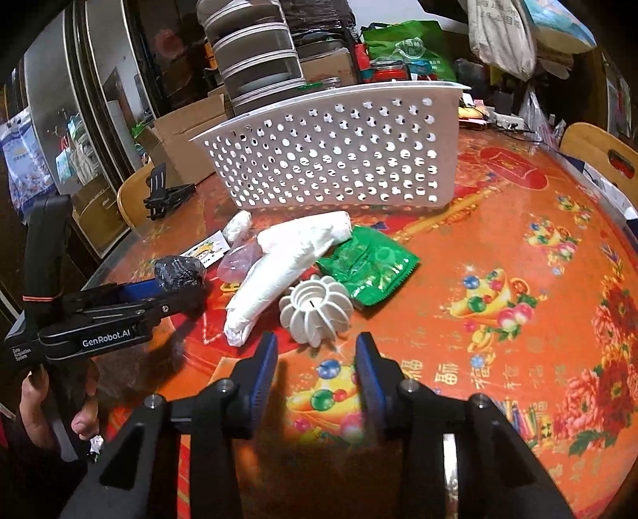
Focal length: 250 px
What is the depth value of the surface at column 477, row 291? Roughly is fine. Roughly 15 cm.
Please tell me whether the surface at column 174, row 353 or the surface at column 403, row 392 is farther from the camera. The surface at column 174, row 353 is farther.
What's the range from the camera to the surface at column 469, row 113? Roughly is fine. 44 cm or so.
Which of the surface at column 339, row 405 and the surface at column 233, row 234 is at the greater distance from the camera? The surface at column 233, row 234 is further.
